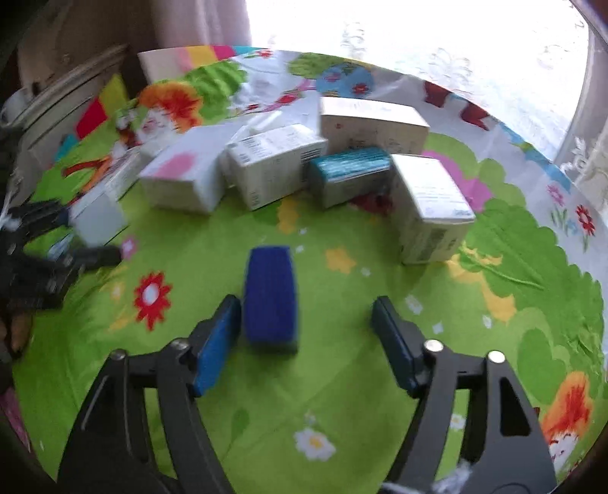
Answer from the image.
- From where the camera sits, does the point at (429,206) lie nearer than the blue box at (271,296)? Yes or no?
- no
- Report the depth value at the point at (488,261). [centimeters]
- 13.8 centimeters
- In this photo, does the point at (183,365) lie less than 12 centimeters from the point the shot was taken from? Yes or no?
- yes
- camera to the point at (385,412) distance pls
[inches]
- 3.4 inches
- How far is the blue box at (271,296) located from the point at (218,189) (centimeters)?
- 11.1 centimeters
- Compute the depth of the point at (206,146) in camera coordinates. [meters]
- 0.168 meters
